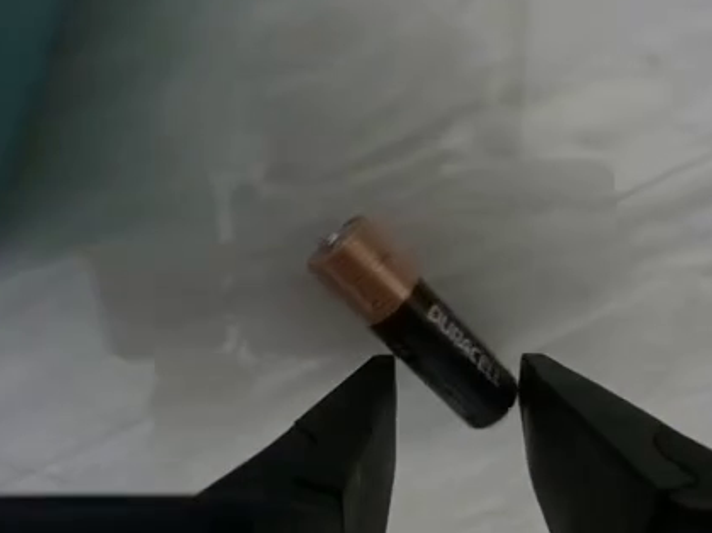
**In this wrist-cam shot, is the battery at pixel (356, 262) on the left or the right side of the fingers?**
left

